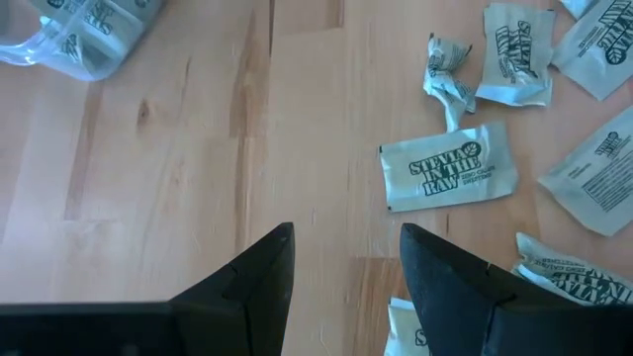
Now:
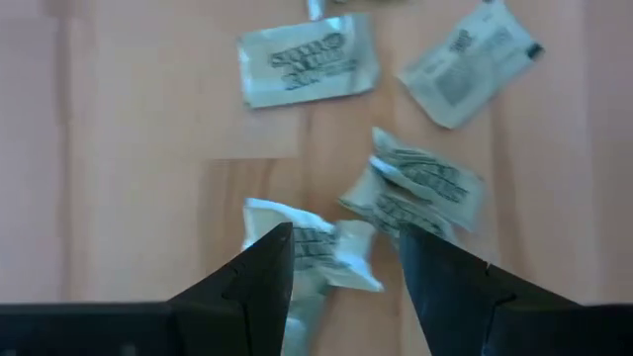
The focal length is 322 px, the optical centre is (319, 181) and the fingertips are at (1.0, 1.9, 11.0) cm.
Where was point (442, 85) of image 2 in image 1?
[592, 190]
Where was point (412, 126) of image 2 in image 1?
[561, 232]
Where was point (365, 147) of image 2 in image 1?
[508, 253]
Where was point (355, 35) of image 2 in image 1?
[491, 143]
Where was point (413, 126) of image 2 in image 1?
[562, 232]
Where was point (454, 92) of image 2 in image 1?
[607, 197]
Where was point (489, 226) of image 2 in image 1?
out of view
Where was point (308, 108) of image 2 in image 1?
[446, 212]
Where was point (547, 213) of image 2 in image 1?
out of view
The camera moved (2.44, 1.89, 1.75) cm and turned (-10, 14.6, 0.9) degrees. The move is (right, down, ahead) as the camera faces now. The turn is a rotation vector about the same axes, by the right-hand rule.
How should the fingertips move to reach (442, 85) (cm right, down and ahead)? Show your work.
Match in image 1: (592, 190)
Lens distortion: small
Corrected for the turn = (592, 190) rotated by (10, -14.6, -0.9) degrees = (475, 133)
Parallax in y = 133 - 85 = 48 px
Pixels from centre = 133 - 181 = -48 px
Depth = (focal length × move down - pixels from centre × move ahead) / parallax = (322 × 1.89 - (-48) × 1.75) / 48 = (608.58 - (-84)) / 48 = 692.58 / 48 = 14.4 cm
Right of the camera = (x - centre x) × depth / focal length = (442 - 319) × 14.4 / 322 = 5.5 cm
Down from the camera = (y - centre y) × depth / focal length = (85 - 181) × 14.4 / 322 = -4.3 cm
From the fingertips = (right, down, depth) - fingertips = (5.5, -4.3, 14.4) - (1.0, 1.9, 11.0) = (4.5, -6.2, 3.4) cm
Between the fingers? no
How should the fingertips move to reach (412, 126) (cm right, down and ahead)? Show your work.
Match in image 1: (561, 232)
Lens distortion: small
Corrected for the turn = (561, 232) rotated by (10, -14.6, -0.9) degrees = (450, 169)
Parallax in y = 169 - 126 = 43 px
Pixels from centre = 169 - 181 = -12 px
Depth = (focal length × move down - pixels from centre × move ahead) / parallax = (322 × 1.89 - (-12) × 1.75) / 43 = (608.58 - (-21)) / 43 = 629.58 / 43 = 14.6 cm
Right of the camera = (x - centre x) × depth / focal length = (412 - 319) × 14.6 / 322 = 4.2 cm
Down from the camera = (y - centre y) × depth / focal length = (126 - 181) × 14.6 / 322 = -2.5 cm
From the fingertips = (right, down, depth) - fingertips = (4.2, -2.5, 14.6) - (1.0, 1.9, 11.0) = (3.2, -4.4, 3.6) cm
Between the fingers? no
